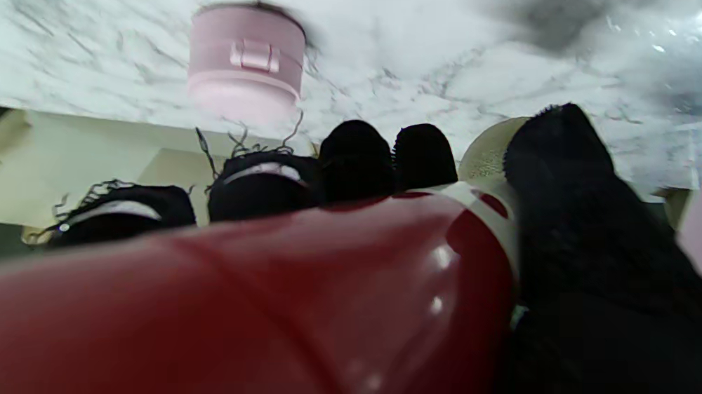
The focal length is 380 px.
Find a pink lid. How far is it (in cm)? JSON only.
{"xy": [247, 41], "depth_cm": 19.6}
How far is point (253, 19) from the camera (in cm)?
19.9
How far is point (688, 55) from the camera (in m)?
0.229
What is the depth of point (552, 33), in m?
0.213
